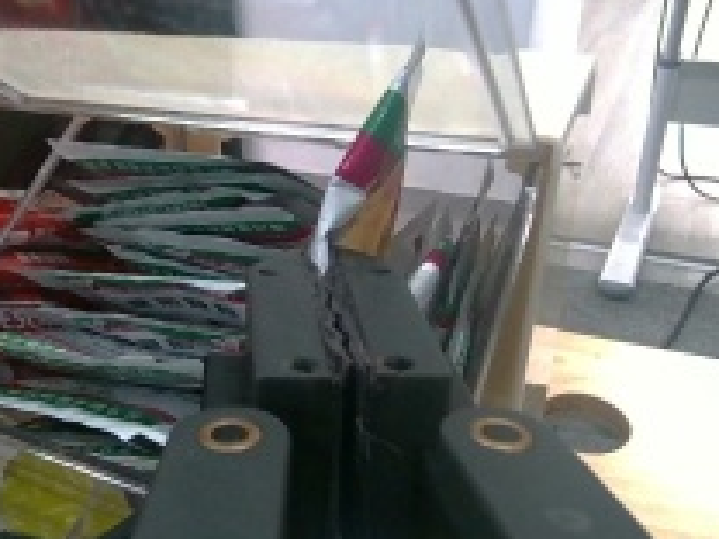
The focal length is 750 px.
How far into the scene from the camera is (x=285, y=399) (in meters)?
0.078

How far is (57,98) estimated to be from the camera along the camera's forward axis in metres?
0.205

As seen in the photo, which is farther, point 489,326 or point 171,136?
point 171,136

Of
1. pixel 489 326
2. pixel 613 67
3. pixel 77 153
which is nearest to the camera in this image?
pixel 489 326

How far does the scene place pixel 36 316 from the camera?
188mm

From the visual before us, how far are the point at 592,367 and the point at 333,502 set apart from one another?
0.438 meters

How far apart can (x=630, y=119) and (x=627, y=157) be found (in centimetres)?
30.7

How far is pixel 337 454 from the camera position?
0.263 feet

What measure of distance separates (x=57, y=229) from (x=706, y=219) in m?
1.986

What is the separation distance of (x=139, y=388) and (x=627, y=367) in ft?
1.272

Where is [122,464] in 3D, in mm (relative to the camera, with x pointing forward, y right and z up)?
(149, -49, -40)

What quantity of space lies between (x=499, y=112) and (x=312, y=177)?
0.224 feet

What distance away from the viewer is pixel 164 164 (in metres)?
0.198

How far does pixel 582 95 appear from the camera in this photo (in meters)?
0.196

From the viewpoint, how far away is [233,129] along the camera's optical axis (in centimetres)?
19.5

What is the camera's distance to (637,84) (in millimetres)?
2753

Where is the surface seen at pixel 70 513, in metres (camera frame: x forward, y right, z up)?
(0.260, -0.104, -0.088)

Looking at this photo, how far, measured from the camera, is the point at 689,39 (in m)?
1.951

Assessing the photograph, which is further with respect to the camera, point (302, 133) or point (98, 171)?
point (98, 171)

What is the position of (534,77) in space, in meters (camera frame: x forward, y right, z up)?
(0.195, 0.043, 0.048)

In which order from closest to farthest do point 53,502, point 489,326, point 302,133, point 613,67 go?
1. point 489,326
2. point 302,133
3. point 53,502
4. point 613,67

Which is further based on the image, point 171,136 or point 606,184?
point 606,184

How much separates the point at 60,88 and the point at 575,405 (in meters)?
0.360
